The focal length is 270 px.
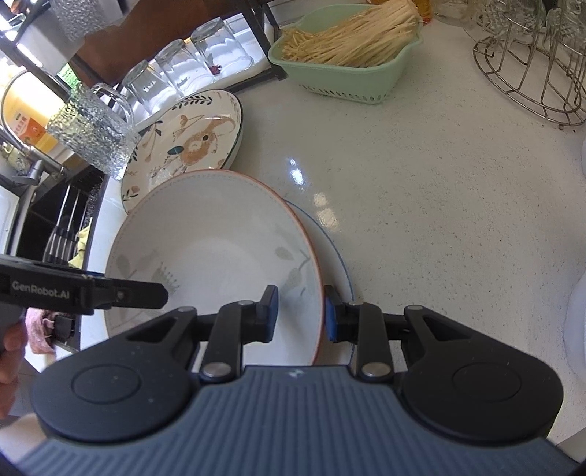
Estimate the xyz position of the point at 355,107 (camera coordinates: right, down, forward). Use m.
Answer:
(0.059, -0.118, 0.249)

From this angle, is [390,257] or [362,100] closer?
[390,257]

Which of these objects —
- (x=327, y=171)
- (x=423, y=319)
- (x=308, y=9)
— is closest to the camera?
(x=423, y=319)

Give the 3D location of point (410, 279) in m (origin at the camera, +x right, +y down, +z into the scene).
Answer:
(0.079, 0.038, 0.175)

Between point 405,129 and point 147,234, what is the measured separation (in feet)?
0.77

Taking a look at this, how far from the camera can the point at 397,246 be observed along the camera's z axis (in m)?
0.19

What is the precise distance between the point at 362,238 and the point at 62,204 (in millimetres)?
660

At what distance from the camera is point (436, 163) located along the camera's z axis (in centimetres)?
20.0

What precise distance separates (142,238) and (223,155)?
130mm

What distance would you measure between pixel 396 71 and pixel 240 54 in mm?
229

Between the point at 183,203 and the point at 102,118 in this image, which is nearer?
the point at 183,203

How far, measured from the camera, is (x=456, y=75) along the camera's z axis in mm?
226

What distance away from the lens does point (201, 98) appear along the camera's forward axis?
309mm

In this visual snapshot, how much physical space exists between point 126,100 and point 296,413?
44.4 cm

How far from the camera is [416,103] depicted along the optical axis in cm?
22.8

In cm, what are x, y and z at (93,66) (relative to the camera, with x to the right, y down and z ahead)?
(-33.3, -26.0, 29.3)

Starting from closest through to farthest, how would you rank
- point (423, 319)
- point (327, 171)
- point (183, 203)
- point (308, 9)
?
point (423, 319) → point (183, 203) → point (327, 171) → point (308, 9)

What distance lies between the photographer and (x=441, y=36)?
0.26 m

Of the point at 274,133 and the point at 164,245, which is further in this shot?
the point at 274,133

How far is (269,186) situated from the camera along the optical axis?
0.801 ft

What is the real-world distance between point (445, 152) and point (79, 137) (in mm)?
400

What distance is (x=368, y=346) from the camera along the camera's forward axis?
66 mm

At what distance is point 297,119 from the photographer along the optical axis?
266mm
